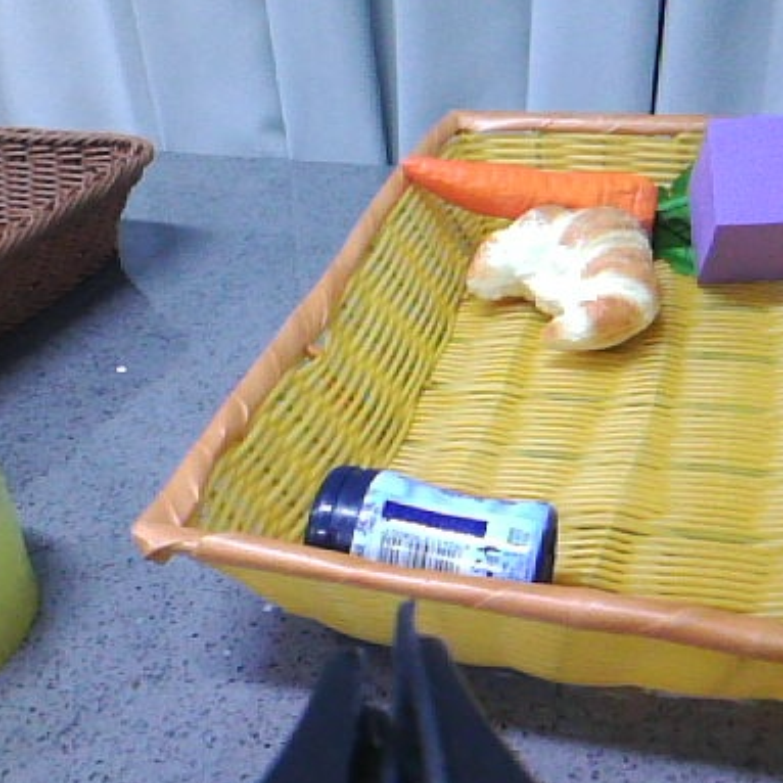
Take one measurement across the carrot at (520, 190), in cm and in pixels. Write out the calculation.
Physical size ~ 13.0 cm
Opposite edges: (412, 181), (654, 202)
Size in the image = sqrt((654 - 412)**2 + (202 - 181)**2) = 243 px
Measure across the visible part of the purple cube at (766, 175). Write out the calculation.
Physical size ~ 7.9 cm
Opposite edges: (763, 117), (772, 279)
Size in the image = sqrt((772 - 763)**2 + (279 - 117)**2) = 162 px
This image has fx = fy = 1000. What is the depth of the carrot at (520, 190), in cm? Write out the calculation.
Distance = focal length * physical size / size in the image = 1000 * 13.0 / 243 = 53.5 cm
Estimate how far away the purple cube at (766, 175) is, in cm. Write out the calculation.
Distance = focal length * physical size / size in the image = 1000 * 7.9 / 162 = 48.8 cm
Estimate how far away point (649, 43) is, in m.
0.669
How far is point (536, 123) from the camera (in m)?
0.570
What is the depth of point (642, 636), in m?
0.274
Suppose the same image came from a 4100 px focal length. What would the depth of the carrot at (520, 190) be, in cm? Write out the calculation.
Distance = focal length * physical size / size in the image = 4100 * 13.0 / 243 = 219.3 cm
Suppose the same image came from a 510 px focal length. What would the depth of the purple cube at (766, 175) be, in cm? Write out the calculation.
Distance = focal length * physical size / size in the image = 510 * 7.9 / 162 = 24.9 cm
